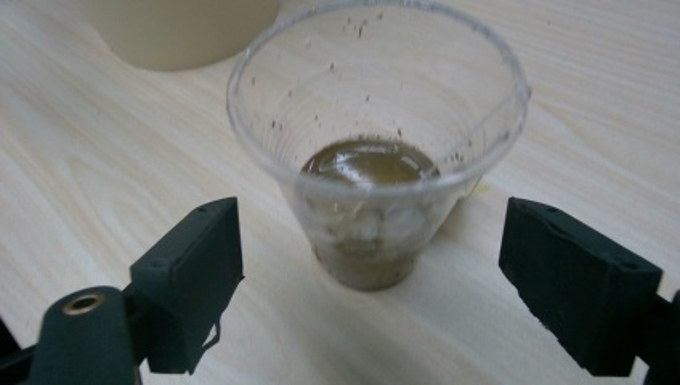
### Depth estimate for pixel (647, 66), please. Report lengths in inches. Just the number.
8.6

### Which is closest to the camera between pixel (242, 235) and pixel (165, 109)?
pixel (242, 235)

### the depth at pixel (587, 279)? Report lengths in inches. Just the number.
2.7

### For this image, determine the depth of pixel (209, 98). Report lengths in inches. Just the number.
8.8

